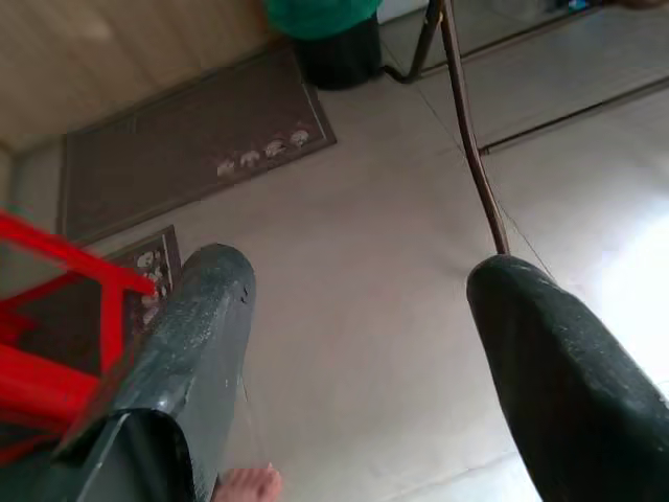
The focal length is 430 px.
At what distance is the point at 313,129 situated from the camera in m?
1.040

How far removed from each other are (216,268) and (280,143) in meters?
1.007

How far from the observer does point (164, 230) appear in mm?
1020

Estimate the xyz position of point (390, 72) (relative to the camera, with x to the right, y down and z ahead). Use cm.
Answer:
(13.1, -43.8, 106.2)

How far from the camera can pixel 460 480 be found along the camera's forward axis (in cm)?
65.0

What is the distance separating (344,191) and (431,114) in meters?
0.270

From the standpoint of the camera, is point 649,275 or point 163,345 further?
point 649,275

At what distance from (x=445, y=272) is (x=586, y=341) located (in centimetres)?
76.1

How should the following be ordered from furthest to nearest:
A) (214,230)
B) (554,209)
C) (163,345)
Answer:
(214,230)
(554,209)
(163,345)

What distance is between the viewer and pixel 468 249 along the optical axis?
81.4 cm

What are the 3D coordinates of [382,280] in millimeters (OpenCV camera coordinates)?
(85, 62, 826)

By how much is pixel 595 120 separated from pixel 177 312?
102.3cm

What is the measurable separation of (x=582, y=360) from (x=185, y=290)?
64 mm

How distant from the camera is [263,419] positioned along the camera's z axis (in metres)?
0.760

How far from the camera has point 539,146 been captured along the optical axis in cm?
88.2

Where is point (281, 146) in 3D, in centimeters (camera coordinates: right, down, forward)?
(-13.7, -24.8, 104.1)

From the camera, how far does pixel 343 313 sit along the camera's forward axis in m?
0.816

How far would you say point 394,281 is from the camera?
820 millimetres

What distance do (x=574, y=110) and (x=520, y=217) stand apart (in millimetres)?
281

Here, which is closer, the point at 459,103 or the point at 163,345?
the point at 163,345

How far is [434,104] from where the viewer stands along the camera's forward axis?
980 mm

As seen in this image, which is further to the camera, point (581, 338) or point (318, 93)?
point (318, 93)

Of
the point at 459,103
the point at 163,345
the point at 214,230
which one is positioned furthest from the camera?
the point at 214,230
